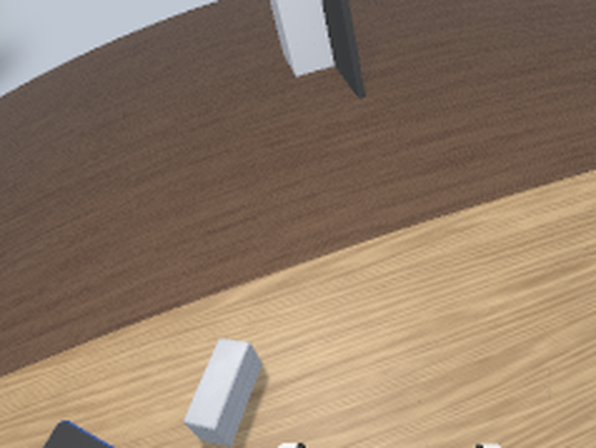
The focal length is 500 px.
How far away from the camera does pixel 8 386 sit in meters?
0.388

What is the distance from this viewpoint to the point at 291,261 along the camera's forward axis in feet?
4.718

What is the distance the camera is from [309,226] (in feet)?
5.030

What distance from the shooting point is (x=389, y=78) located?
2.167 meters

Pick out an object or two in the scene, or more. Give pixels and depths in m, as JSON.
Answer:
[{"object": "block", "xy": [224, 391], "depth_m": 0.295}]

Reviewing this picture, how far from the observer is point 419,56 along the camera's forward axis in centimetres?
229.6

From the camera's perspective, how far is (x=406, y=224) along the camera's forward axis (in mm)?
1435

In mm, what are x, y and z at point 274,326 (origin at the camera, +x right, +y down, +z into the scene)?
(-18, 73, 359)

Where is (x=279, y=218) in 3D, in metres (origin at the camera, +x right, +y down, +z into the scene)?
(-0.059, -0.016, 1.597)

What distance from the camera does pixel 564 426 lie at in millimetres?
244

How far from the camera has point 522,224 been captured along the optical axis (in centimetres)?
37.2
